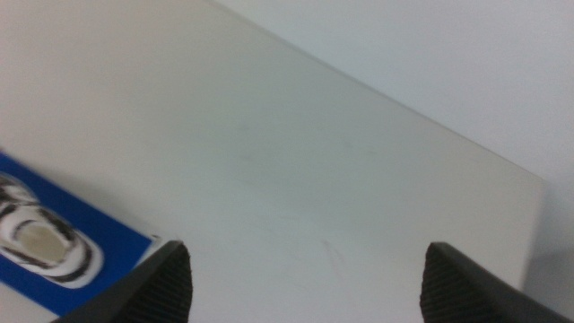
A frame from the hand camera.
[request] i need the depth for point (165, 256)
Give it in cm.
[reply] 10.3 centimetres
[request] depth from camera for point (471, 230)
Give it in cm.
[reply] 48.7 centimetres
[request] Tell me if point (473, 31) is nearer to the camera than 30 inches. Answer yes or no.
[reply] yes
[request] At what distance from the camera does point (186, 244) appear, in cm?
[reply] 43.1 centimetres
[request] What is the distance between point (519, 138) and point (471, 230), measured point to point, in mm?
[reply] 127 millimetres
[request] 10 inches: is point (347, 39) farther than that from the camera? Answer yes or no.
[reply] yes
